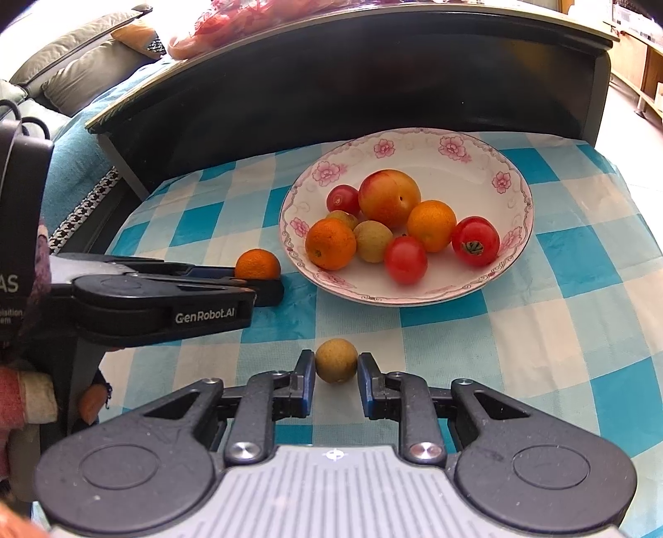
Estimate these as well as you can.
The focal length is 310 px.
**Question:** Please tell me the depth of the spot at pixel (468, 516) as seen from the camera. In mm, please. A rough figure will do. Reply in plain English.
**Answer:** In this image, the depth of the spot at pixel (468, 516) is roughly 38 mm.

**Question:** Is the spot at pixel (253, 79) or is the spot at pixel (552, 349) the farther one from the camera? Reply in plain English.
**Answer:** Seen from the camera, of the spot at pixel (253, 79) and the spot at pixel (552, 349) the further one is the spot at pixel (253, 79).

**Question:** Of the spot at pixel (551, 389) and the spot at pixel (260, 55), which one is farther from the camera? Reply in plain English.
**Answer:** Comparing the spot at pixel (551, 389) and the spot at pixel (260, 55), the more distant object is the spot at pixel (260, 55).

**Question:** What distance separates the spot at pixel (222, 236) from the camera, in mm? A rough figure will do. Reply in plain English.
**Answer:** Seen from the camera, the spot at pixel (222, 236) lies at a depth of 280 mm.

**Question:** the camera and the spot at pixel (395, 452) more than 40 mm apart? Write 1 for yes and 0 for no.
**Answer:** 1

